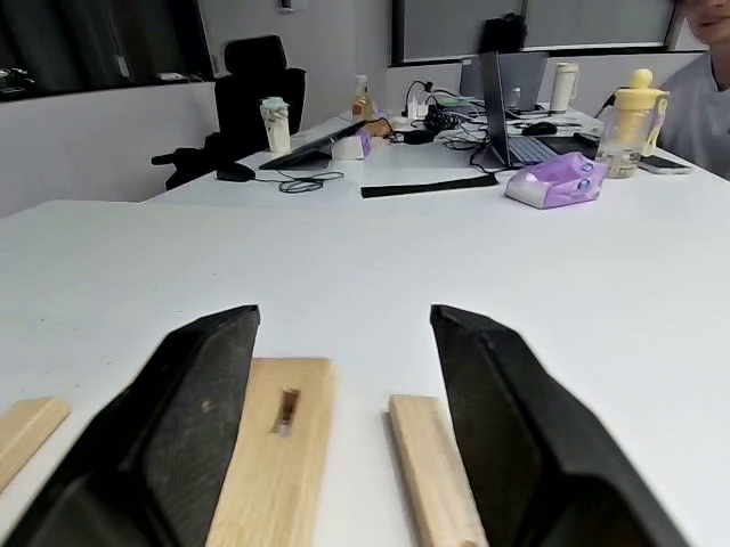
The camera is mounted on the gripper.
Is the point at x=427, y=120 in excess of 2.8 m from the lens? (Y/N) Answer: N
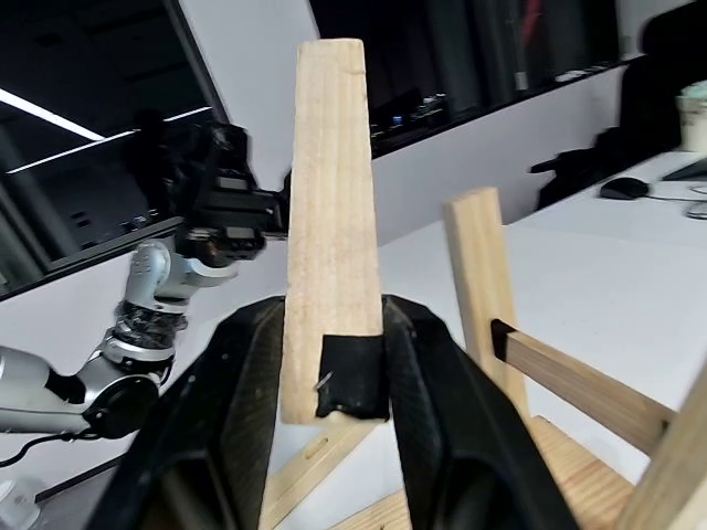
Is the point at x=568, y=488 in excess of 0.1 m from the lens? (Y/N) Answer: Y
